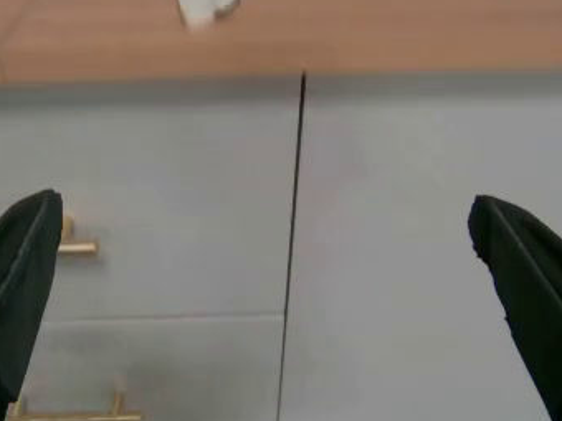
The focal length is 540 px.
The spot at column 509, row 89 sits 30.5 cm from the camera.
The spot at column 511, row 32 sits 28.5 cm from the camera.
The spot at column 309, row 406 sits 57.1 cm from the camera.
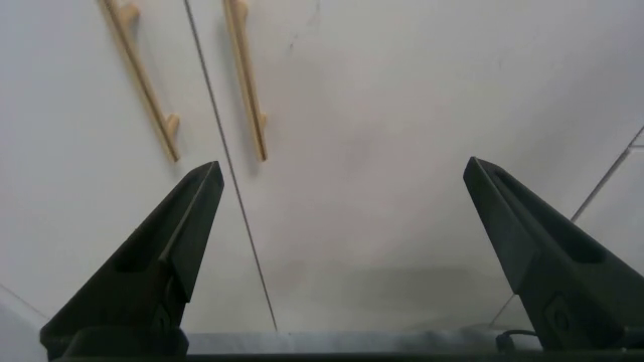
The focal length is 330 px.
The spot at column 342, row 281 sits 46.6 cm from the camera.
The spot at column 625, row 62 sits 24.6 cm from the camera.
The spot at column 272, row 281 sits 45.8 cm from the camera.
